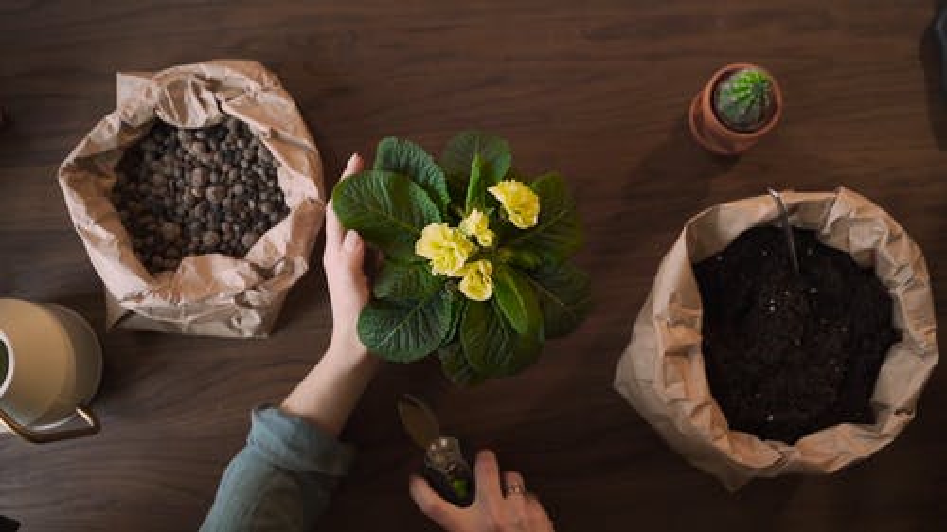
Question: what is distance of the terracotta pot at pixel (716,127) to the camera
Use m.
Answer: About 0.750 metres

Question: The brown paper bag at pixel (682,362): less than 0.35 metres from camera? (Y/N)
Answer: N

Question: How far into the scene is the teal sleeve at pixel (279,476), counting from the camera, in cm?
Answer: About 67.7 centimetres

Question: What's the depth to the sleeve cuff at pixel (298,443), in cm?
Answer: About 68.4 centimetres

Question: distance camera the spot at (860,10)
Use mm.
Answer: About 817 millimetres

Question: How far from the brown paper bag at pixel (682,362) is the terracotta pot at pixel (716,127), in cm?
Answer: About 21.0 centimetres

